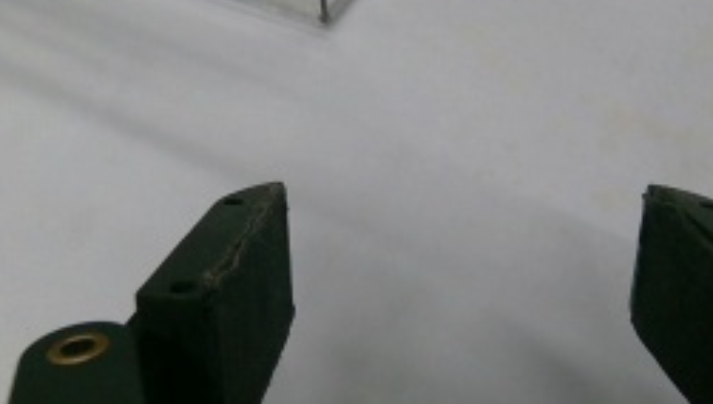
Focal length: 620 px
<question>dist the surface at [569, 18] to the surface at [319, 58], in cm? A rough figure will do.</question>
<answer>~7 cm.</answer>
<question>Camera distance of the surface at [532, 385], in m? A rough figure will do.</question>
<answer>~0.12 m.</answer>
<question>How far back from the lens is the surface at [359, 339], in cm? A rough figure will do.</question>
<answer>~13 cm.</answer>
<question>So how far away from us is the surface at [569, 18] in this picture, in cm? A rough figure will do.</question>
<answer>~17 cm.</answer>
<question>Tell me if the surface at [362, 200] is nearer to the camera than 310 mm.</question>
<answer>Yes.</answer>
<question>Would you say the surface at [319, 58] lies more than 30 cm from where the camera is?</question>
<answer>No.</answer>
